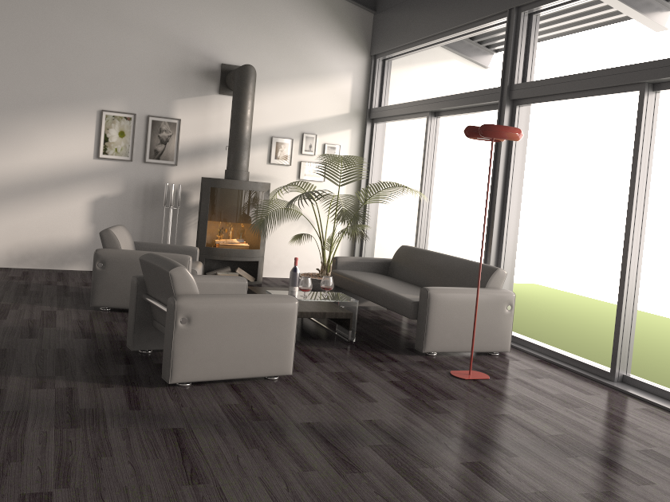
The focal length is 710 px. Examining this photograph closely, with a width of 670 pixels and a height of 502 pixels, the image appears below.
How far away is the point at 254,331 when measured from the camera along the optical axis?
441 centimetres

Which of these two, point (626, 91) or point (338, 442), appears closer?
point (338, 442)

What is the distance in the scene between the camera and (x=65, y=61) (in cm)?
809

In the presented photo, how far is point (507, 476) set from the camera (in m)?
3.34

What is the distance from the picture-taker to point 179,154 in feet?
28.5

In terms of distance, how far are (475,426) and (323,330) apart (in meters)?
2.43

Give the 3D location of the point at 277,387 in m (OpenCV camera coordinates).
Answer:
(-0.35, 0.84, 4.42)

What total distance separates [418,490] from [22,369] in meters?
2.57

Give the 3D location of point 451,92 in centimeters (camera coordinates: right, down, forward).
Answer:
(165, -226, 996)

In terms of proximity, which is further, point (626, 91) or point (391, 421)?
point (626, 91)

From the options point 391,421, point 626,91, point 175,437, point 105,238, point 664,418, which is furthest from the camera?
point 105,238

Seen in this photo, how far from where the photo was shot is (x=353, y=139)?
9509 millimetres

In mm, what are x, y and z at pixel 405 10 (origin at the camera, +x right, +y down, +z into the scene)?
(865, -2943, 8502)

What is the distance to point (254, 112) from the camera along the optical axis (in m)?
8.97

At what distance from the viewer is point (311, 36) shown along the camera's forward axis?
29.9 feet

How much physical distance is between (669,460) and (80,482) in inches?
114

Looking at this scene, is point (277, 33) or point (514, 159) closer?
point (514, 159)

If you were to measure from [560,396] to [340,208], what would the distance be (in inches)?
205

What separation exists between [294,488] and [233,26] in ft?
22.9

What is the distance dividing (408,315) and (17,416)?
3060 mm

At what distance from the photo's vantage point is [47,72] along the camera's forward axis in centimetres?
804

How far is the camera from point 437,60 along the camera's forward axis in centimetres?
983

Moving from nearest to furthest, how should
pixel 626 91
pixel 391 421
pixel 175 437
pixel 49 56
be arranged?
pixel 175 437 → pixel 391 421 → pixel 626 91 → pixel 49 56
